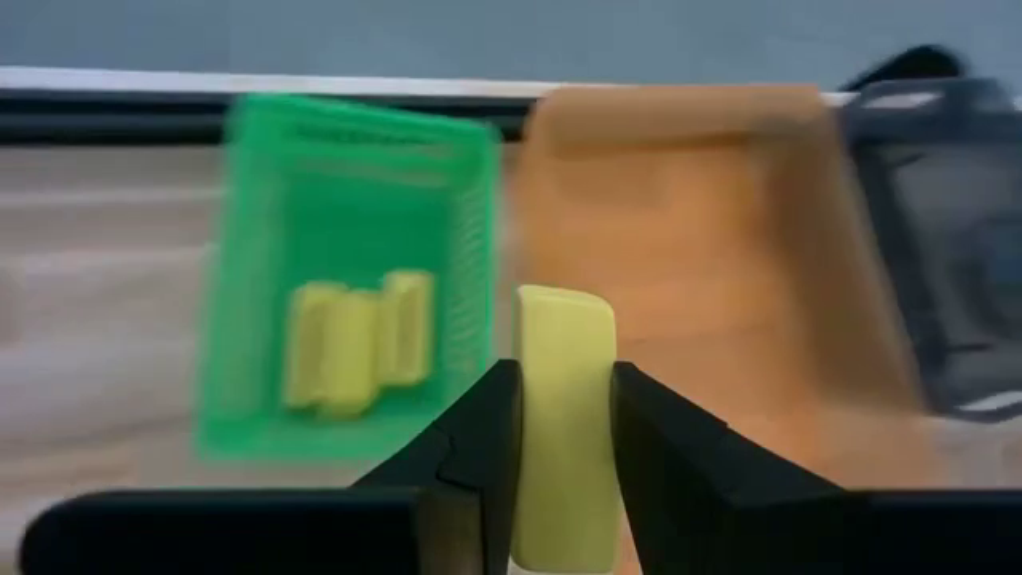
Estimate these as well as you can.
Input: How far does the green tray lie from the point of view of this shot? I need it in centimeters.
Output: 28.4
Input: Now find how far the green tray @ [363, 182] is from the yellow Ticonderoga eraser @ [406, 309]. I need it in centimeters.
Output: 7.6
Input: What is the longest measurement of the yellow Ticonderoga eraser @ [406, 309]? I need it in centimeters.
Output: 6.0
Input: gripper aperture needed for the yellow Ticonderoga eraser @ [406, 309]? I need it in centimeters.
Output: 2.6
